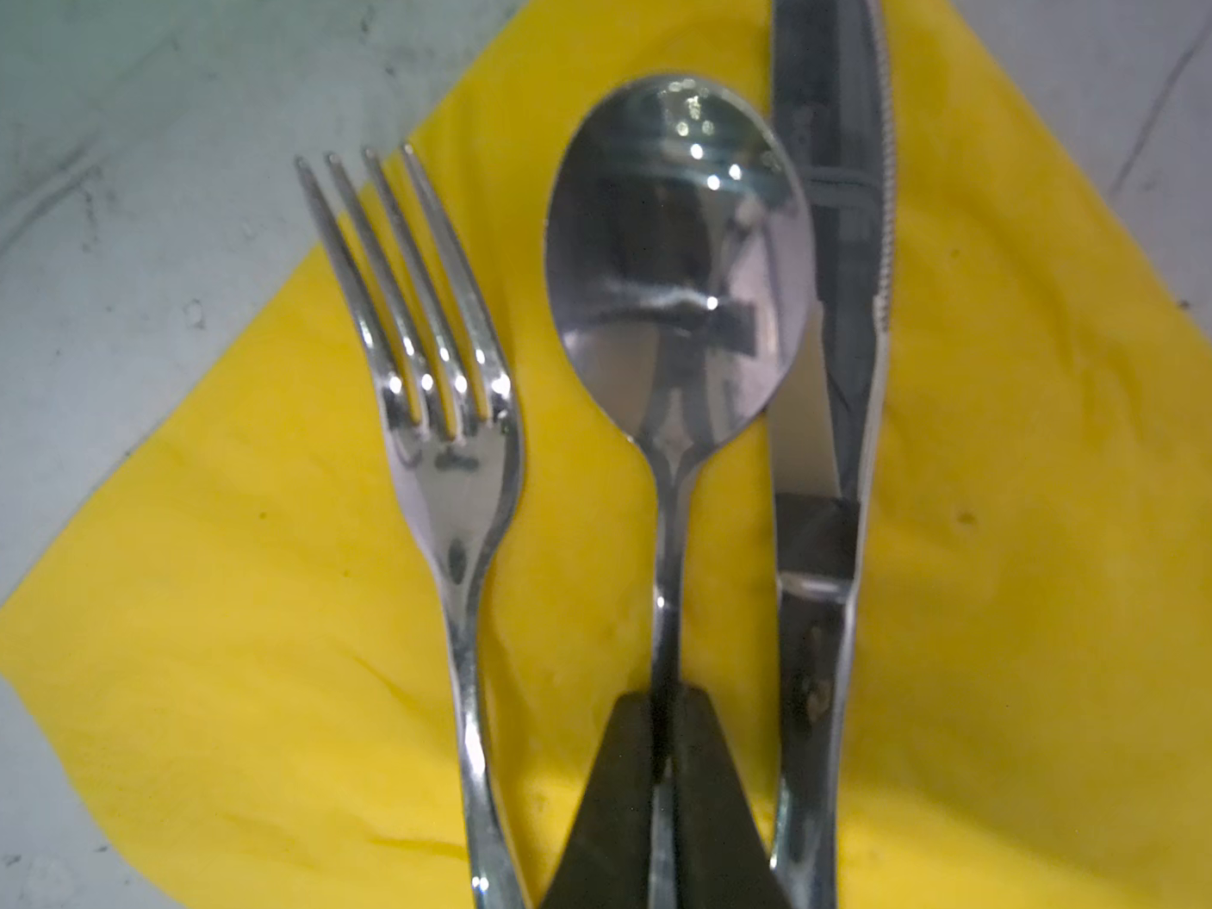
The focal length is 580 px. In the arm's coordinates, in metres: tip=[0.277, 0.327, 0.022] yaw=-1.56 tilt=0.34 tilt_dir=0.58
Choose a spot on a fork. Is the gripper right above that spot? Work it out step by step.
Fork: pixel (451, 420)
Spot straight below the gripper: (650, 717)
Offset right in the picture ≈ -0.031 m
Offset up in the picture ≈ 0.045 m
Picture right, in the arm's axes = (cos(yaw), sin(yaw)) = (cos(-1.56), sin(-1.56)) = (0.011, -1.000)
Picture up, in the arm's axes = (-sin(yaw), cos(yaw)) = (1.000, 0.011)
Move = offset right × picture right + offset up × picture up = -0.031 × (0.011, -1.000) + 0.045 × (1.000, 0.011) = (0.045, 0.031) m
Target = tip + move = (0.277, 0.327) + (0.045, 0.031) = (0.322, 0.358) m
Length of the move = √(0.045² + 0.031²) = 0.055 m
Lined up (within 0.02 m)? 0.055 ≥ 0.02, so no
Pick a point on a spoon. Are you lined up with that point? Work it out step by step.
Spoon: pixel (680, 248)
Spot straight below the gripper: (650, 717)
Offset right in the picture ≈ 0.007 m
Offset up in the picture ≈ 0.069 m
Picture right, in the arm's axes = (cos(yaw), sin(yaw)) = (cos(-1.56), sin(-1.56)) = (0.011, -1.000)
Picture up, in the arm's axes = (-sin(yaw), cos(yaw)) = (1.000, 0.011)
Move = offset right × picture right + offset up × picture up = 0.007 × (0.011, -1.000) + 0.069 × (1.000, 0.011) = (0.069, -0.006) m
Target = tip + move = (0.277, 0.327) + (0.069, -0.006) = (0.346, 0.321) m
Length of the move = √(0.069² + (-0.006)²) = 0.069 m
Lined up (within 0.02 m)? 0.069 ≥ 0.02, so no
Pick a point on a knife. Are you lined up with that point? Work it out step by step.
Knife: pixel (830, 72)
Spot straight below the gripper: (650, 717)
Offset right in the picture ≈ 0.024 m
Offset up in the picture ≈ 0.090 m
Picture right, in the arm's axes = (cos(yaw), sin(yaw)) = (cos(-1.56), sin(-1.56)) = (0.011, -1.000)
Picture up, in the arm's axes = (-sin(yaw), cos(yaw)) = (1.000, 0.011)
Move = offset right × picture right + offset up × picture up = 0.024 × (0.011, -1.000) + 0.090 × (1.000, 0.011) = (0.090, -0.023) m
Target = tip + move = (0.277, 0.327) + (0.090, -0.023) = (0.367, 0.304) m
Length of the move = √(0.090² + (-0.023)²) = 0.093 m
Lined up (within 0.02 m)? 0.093 ≥ 0.02, so no
